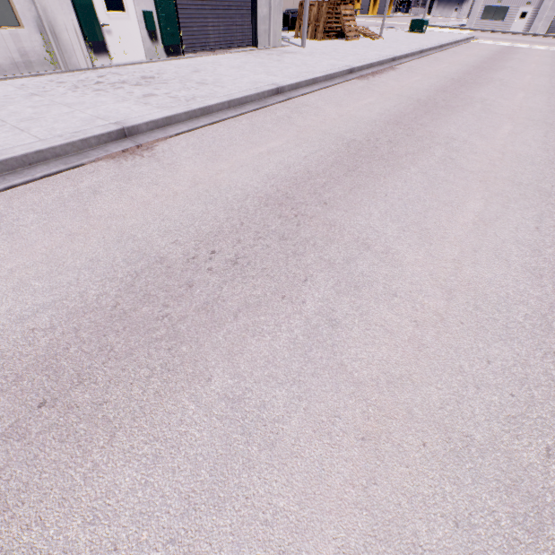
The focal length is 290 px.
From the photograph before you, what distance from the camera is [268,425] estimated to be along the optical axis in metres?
1.99

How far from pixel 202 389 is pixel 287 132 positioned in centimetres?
590

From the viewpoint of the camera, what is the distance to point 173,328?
2.53 m

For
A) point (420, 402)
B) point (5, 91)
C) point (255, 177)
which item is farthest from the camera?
point (5, 91)

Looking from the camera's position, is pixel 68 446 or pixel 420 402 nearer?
pixel 68 446

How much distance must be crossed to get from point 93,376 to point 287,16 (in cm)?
3886

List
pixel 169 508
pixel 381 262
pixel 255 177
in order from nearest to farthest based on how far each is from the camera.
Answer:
pixel 169 508 → pixel 381 262 → pixel 255 177

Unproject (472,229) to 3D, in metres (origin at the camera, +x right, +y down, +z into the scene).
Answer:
(2.62, -0.64, 3.83)

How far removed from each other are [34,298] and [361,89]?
36.3ft

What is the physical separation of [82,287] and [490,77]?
57.6 feet

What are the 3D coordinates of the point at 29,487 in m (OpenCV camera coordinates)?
(-1.46, 1.23, 1.70)

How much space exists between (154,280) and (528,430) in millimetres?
3350

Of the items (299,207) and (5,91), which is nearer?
(299,207)

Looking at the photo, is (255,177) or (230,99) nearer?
(255,177)

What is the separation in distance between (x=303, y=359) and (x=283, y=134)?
5401 millimetres

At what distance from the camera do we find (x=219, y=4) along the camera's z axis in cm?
1282

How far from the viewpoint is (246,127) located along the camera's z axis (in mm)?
6475

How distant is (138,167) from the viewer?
190 inches

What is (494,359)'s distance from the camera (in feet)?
7.92

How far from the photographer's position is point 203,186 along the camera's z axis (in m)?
4.43

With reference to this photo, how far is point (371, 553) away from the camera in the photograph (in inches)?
60.5

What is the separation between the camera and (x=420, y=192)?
4554 millimetres

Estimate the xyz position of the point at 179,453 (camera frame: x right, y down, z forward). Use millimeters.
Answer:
(-627, 1129, 1849)
